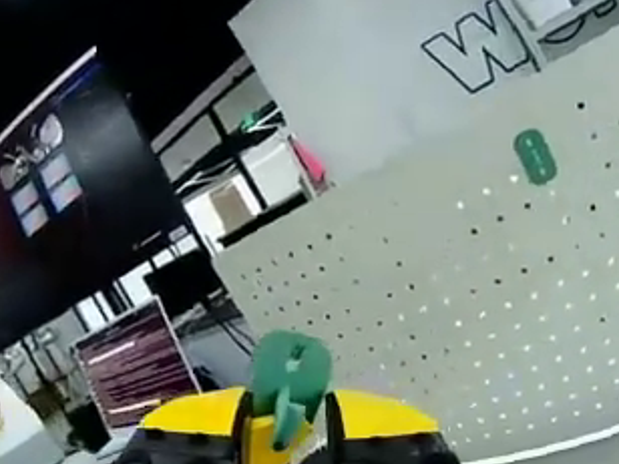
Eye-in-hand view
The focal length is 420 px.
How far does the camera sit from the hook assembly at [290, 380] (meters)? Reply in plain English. The range from the camera to the hook assembly at [290, 380] is 0.12 metres.
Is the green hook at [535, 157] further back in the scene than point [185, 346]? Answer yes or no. no
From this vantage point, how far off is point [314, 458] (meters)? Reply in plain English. The range from the camera to point [314, 458] is 0.58 metres.
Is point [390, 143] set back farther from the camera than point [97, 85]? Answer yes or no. yes
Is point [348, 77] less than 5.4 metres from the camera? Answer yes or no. yes
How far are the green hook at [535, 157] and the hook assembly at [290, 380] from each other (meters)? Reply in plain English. The estimated distance from the hook assembly at [290, 380] to the green hook at [535, 157] is 0.27 metres.
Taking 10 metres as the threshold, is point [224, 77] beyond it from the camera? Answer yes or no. no
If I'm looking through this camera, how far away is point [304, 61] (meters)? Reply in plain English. The z-distance from the camera to point [304, 61] is 2.76 metres.
